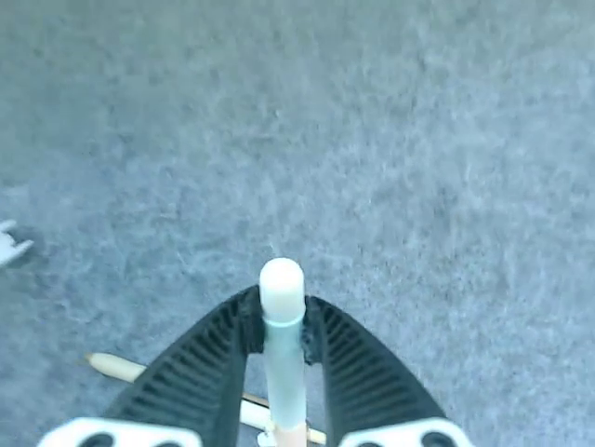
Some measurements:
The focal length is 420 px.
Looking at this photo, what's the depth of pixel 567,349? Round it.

21 centimetres

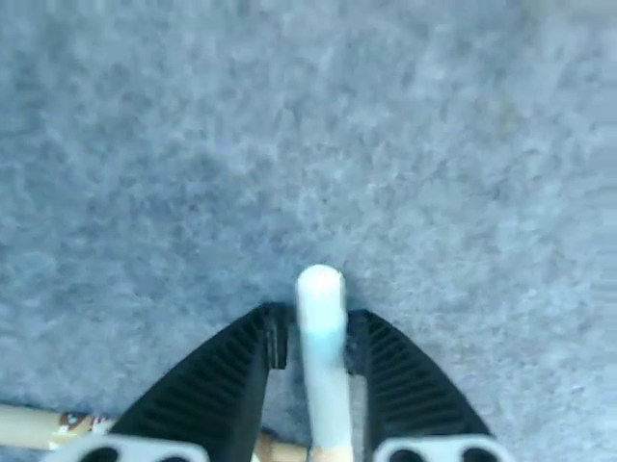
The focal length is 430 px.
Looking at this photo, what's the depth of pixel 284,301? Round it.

11 centimetres

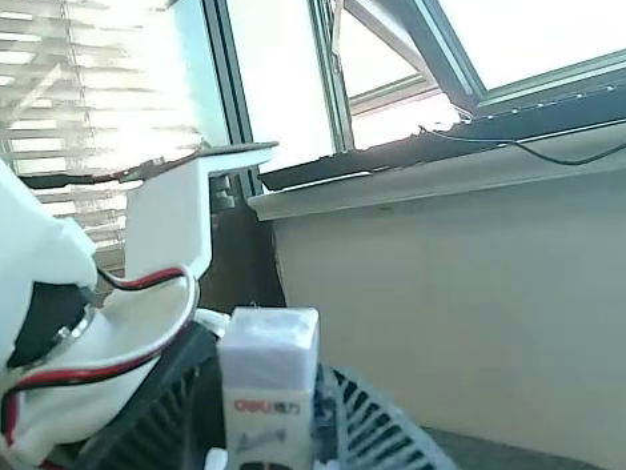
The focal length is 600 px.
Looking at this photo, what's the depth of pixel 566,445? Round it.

50 centimetres

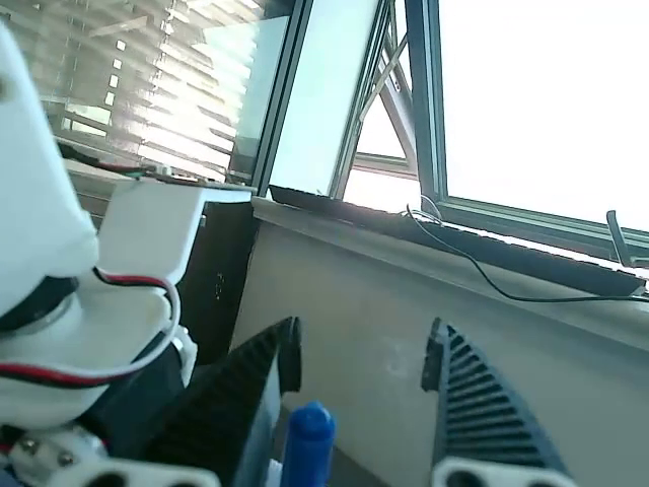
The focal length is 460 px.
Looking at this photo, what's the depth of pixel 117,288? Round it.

14 centimetres

